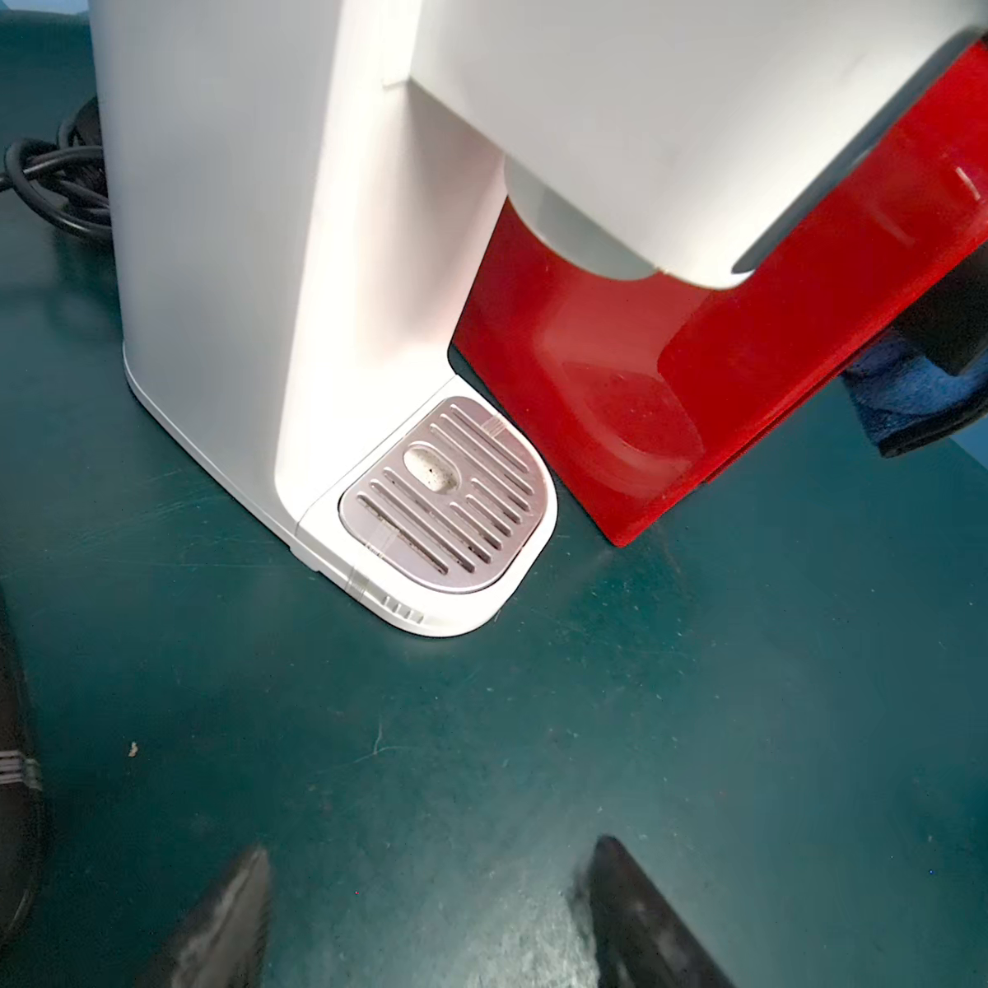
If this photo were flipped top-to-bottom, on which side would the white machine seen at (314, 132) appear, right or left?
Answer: left
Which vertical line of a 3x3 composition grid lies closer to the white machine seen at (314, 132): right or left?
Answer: left
